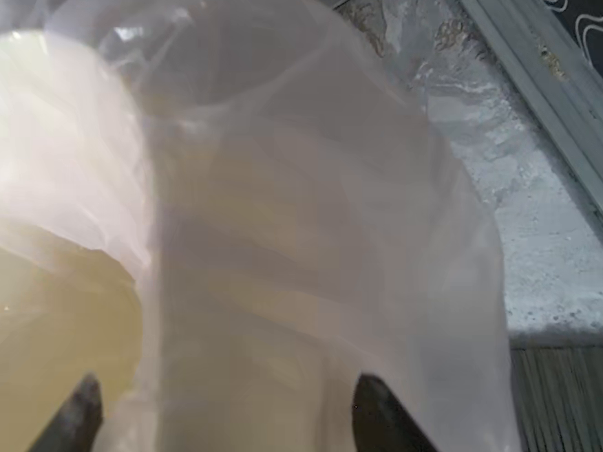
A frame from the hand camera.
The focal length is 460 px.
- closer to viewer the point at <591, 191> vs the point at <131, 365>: The point at <131, 365>.
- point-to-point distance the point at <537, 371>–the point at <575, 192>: 3.9 inches.
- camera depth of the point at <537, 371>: 11.9 inches.
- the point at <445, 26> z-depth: 13.0 inches.
